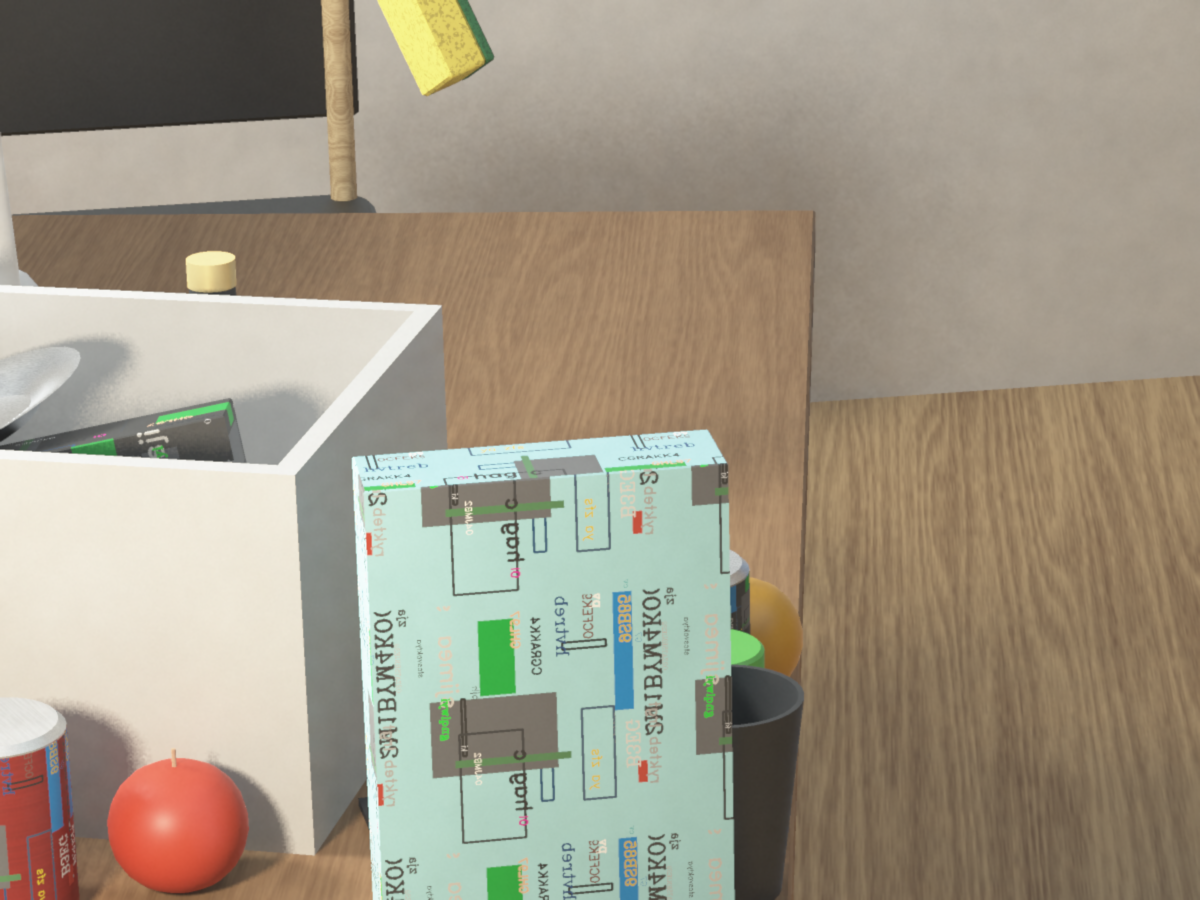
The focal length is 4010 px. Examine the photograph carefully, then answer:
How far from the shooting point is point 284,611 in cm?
213.7

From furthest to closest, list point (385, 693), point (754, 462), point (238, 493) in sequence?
1. point (754, 462)
2. point (238, 493)
3. point (385, 693)

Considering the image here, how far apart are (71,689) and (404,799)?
27.9 centimetres

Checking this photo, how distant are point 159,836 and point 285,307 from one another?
41.0cm

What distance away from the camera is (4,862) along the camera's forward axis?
2.073 m

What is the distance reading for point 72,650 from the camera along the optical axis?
2.173m

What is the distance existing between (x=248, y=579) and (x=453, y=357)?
87.6 centimetres

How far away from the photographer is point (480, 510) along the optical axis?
6.363 feet

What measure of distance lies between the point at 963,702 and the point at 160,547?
204.6 cm

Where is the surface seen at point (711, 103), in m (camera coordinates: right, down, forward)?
(0.135, -0.418, 4.840)

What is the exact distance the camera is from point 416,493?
193.1 cm

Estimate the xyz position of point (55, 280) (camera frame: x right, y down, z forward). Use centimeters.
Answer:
(-43.5, -13.6, 320.8)

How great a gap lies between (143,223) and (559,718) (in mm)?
1457

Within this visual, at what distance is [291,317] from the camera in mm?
2393

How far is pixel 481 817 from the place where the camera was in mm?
1993

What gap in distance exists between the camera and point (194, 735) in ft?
7.132

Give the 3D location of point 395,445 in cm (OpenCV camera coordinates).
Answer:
(-11.7, -0.3, 229.9)

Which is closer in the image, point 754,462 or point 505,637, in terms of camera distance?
point 505,637

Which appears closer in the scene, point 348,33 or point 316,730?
point 316,730

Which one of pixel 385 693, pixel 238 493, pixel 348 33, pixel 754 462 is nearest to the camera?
pixel 385 693

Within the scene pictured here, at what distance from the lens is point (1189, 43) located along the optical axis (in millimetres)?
4902

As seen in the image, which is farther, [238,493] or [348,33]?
[348,33]

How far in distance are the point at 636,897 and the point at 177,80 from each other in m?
2.272
